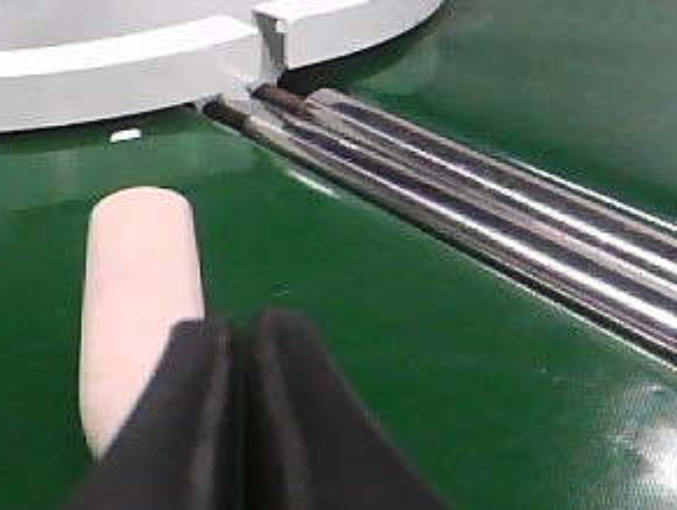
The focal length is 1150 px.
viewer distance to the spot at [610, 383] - 43.5 centimetres
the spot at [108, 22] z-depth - 111.7 centimetres
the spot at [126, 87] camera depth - 61.0 centimetres
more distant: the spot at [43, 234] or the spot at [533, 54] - the spot at [533, 54]
